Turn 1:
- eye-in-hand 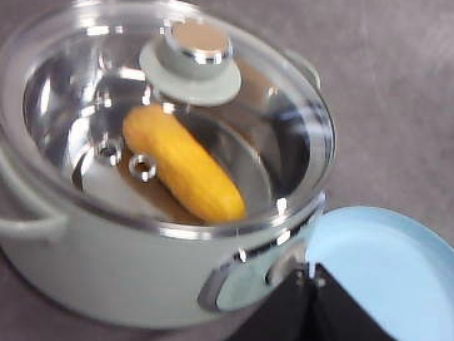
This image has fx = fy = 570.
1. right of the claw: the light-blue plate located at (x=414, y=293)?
yes
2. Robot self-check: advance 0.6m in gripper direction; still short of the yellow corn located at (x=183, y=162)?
no
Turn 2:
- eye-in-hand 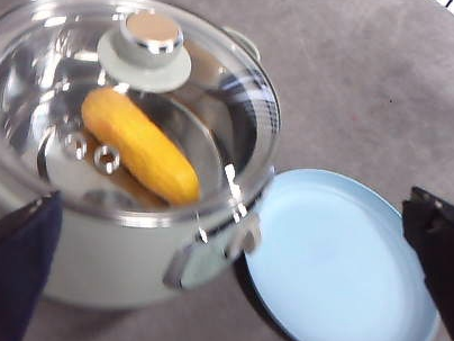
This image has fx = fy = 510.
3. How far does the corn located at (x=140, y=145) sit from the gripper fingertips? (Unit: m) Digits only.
0.313
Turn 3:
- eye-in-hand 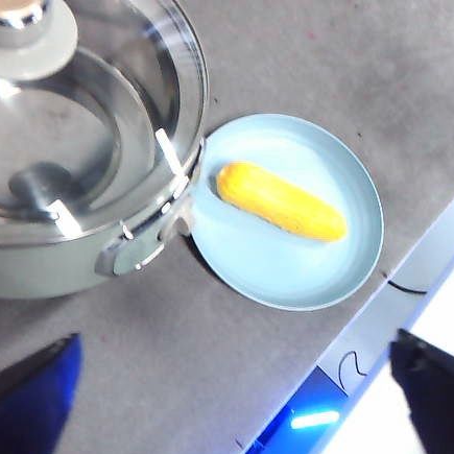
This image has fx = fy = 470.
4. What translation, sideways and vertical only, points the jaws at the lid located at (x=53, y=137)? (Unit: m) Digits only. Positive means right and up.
[-0.147, 0.024]
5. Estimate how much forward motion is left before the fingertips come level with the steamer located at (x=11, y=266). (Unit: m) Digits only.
0.145
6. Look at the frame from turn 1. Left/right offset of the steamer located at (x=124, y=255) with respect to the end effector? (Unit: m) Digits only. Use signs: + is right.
-0.112
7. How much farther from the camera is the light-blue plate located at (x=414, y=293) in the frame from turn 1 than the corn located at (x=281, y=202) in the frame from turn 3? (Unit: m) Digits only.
0.106
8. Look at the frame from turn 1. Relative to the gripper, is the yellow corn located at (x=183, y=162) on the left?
yes
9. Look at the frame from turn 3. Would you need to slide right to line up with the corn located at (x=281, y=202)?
yes
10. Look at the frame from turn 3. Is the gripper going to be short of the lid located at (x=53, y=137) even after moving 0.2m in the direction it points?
yes
